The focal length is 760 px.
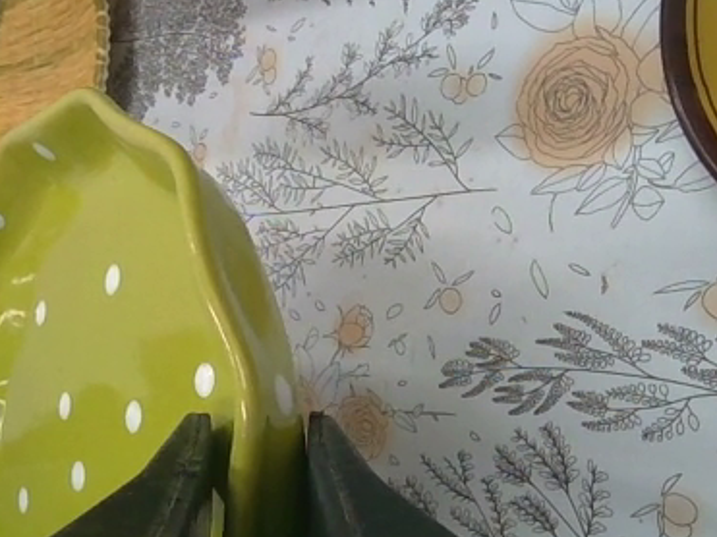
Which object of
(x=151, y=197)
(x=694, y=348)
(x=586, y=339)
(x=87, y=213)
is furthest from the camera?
(x=586, y=339)

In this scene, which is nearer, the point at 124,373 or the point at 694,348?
the point at 124,373

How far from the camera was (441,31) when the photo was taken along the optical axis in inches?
11.37

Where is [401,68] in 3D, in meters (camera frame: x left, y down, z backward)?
(-0.015, -0.076, -0.300)

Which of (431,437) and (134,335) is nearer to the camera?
(134,335)

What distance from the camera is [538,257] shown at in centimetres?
25.6

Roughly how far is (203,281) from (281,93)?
23.0cm

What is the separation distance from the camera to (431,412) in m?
0.279

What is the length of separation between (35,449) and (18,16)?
15.43 inches

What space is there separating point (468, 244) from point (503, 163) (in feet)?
0.097

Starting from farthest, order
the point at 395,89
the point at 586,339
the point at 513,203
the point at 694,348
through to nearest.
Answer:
the point at 395,89
the point at 513,203
the point at 586,339
the point at 694,348

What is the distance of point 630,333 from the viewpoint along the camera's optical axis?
0.769 feet

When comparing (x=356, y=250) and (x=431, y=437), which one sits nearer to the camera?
(x=431, y=437)

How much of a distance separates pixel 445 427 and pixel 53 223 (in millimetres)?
152

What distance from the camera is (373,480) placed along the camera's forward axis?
0.342 ft

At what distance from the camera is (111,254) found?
19.0cm

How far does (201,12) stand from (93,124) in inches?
8.94

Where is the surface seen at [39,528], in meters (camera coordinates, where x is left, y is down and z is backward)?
(0.092, 0.075, -0.204)

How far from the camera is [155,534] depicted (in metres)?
0.081

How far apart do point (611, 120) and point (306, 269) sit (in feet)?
0.448

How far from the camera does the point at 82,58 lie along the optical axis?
17.77 inches

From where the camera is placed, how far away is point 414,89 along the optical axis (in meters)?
0.295

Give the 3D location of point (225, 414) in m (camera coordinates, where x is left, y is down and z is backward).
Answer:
(0.027, 0.029, -0.149)
